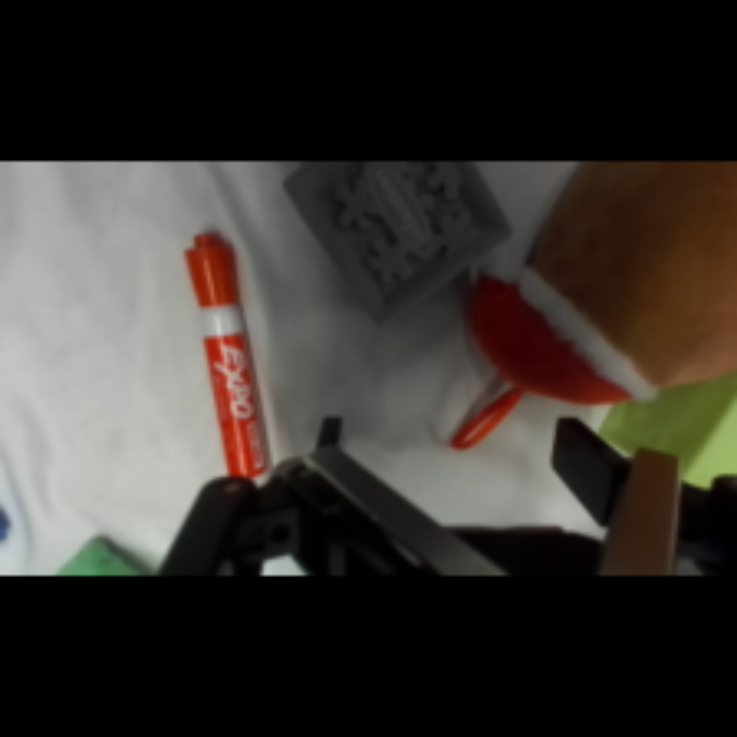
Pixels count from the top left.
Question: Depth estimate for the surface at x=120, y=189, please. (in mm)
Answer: 164 millimeters.

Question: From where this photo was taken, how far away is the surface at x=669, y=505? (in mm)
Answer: 86 millimeters.

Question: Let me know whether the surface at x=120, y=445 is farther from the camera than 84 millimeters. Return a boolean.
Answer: True

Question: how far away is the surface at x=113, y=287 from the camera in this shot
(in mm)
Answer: 171 millimeters.

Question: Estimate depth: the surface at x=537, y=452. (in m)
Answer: 0.198 meters.

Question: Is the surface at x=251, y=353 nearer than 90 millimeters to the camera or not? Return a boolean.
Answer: False

